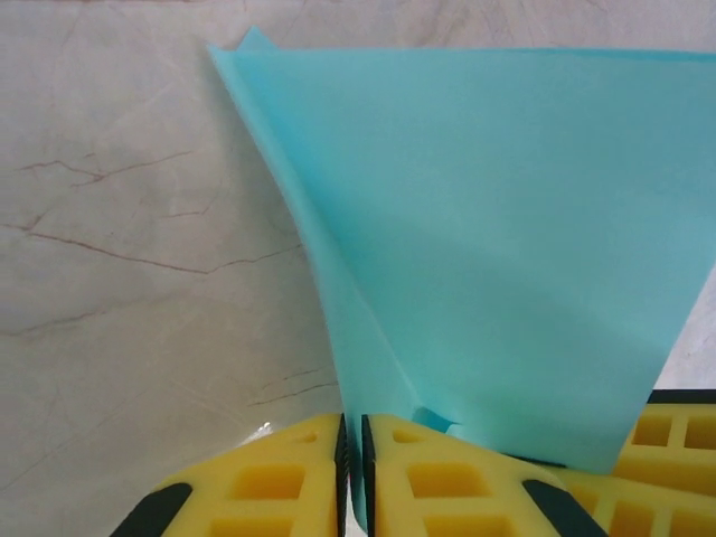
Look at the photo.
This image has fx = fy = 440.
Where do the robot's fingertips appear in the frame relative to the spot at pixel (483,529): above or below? above
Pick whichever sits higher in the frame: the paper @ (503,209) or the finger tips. the paper @ (503,209)
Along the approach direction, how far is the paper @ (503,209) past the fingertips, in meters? 0.019 meters
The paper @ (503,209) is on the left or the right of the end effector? right
